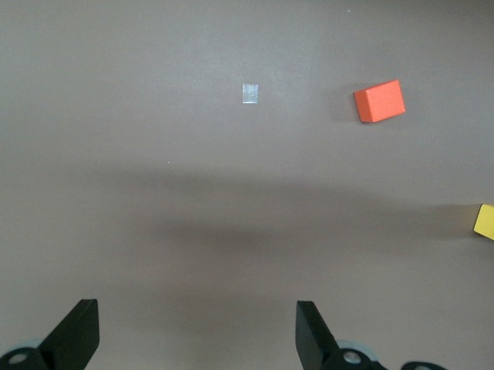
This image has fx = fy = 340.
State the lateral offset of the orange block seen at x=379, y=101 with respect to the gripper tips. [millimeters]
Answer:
Right by 242 millimeters.
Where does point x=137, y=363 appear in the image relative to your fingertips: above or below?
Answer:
Below.
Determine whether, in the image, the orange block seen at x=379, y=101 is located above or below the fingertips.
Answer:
Above.
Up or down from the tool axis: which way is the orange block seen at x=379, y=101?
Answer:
Up.
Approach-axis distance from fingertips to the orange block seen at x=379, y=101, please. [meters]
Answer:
0.337 meters.
